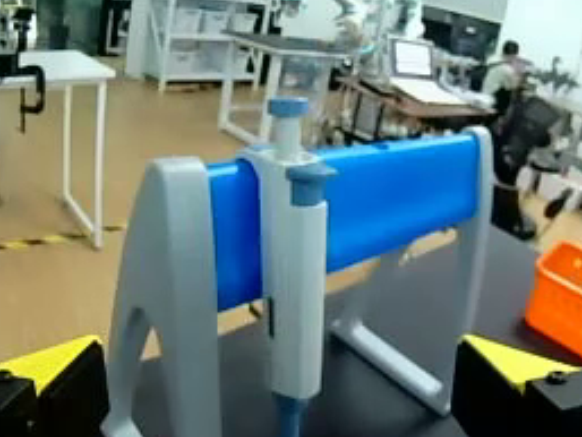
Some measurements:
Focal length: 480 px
So which is further, the surface at 569,107 or the pipette at 295,261? surface at 569,107
When you look at this photo, can you tell me which of the two, the surface at 567,1 or the surface at 177,320, is positioned farther away from the camera that took it? surface at 567,1
Please give distance of the surface at 175,112 from the pipette at 295,261. Give it in m. 3.85
From this vantage point, how far off is the surface at 309,23? Give it in m. 5.15
Please tell me the depth of the surface at 494,277 as seen from the camera. Give it in m. 0.71
